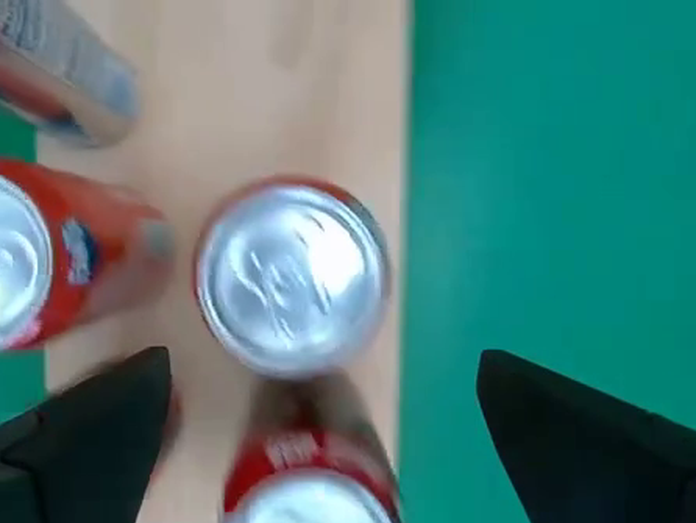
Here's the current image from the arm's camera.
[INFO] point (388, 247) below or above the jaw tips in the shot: above
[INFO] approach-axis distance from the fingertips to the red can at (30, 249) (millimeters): 43
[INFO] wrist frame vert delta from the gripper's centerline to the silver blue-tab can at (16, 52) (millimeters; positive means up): 70
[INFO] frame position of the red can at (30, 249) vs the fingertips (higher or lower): higher
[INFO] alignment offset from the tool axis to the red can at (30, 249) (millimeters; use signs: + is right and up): -81, 14
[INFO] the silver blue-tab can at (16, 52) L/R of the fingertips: left
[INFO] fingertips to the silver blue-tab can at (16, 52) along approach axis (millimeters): 100
